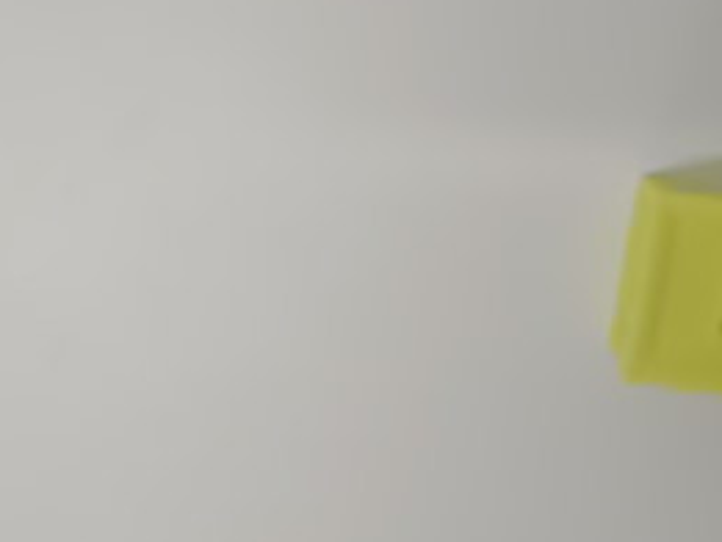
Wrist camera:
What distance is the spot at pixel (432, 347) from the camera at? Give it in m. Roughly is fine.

0.44 meters

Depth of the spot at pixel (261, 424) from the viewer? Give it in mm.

449 millimeters

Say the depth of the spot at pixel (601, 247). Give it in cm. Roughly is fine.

43 centimeters

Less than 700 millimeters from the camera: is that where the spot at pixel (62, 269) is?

Yes

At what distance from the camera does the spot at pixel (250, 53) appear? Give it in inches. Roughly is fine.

17 inches

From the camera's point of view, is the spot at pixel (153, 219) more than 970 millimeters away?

No

